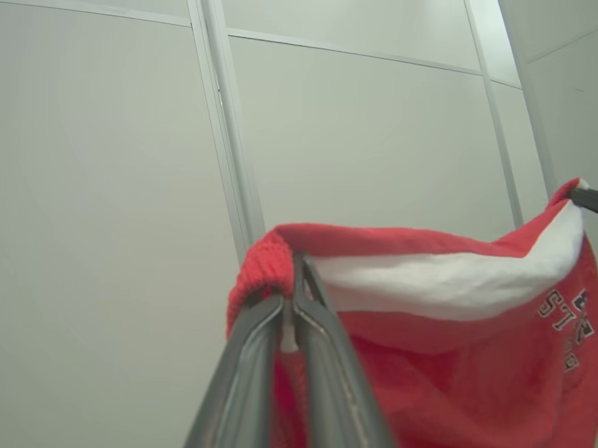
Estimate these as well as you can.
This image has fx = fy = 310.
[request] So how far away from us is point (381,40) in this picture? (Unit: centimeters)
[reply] 87
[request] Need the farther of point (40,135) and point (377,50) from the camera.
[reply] point (377,50)
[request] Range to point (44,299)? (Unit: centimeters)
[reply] 42
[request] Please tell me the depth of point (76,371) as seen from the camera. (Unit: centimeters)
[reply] 43
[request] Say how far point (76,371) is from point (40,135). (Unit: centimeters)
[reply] 36
